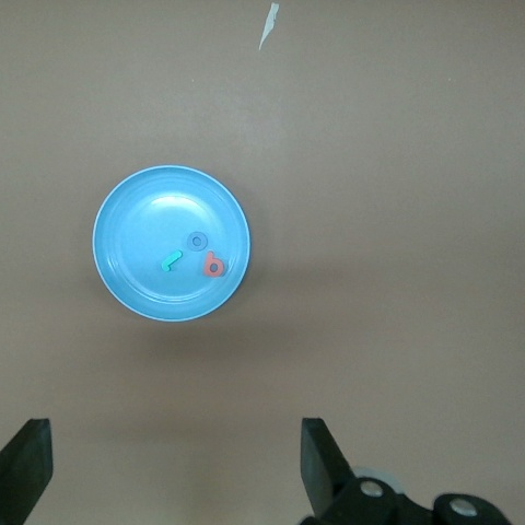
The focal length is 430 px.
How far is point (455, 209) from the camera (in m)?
0.536
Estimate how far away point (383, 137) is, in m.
0.523
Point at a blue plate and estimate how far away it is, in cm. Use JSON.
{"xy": [171, 240], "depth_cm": 54.8}
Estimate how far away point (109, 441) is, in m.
0.610
